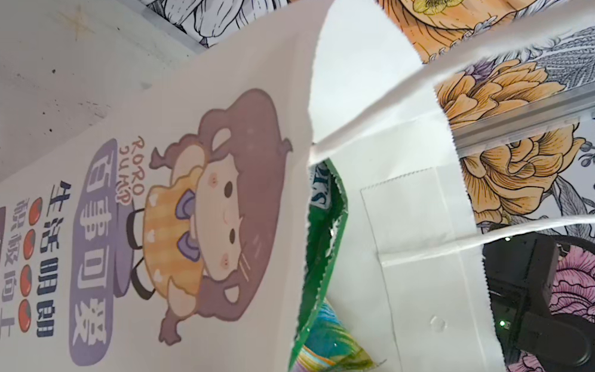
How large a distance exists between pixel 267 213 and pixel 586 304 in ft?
2.350

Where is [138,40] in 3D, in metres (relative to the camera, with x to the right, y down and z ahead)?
(-0.164, -0.137, 0.418)

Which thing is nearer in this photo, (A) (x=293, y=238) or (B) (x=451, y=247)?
(A) (x=293, y=238)

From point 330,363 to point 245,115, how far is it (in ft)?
0.474

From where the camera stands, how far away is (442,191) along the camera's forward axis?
0.217 metres

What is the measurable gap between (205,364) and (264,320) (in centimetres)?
2.5

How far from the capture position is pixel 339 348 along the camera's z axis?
0.690ft

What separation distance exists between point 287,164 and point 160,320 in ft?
0.205

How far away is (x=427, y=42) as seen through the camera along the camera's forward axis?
1.837 ft

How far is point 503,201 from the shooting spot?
736 millimetres

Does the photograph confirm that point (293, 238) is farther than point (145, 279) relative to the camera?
No

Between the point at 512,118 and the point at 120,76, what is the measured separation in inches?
25.14

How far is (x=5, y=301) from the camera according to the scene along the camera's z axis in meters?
0.214

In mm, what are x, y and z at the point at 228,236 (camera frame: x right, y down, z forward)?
(-19, 13, 109)

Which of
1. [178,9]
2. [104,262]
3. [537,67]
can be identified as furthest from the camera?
[537,67]

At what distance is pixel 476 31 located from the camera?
55.0 centimetres

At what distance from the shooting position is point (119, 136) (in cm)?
16.4

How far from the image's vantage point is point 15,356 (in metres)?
0.191

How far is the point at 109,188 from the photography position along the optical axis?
0.523 ft

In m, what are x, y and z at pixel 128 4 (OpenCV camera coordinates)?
(-0.182, -0.179, 0.438)

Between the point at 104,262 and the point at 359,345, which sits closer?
the point at 104,262

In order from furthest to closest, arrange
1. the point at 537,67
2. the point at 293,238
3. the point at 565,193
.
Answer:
the point at 565,193, the point at 537,67, the point at 293,238

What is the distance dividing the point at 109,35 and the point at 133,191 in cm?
30.3
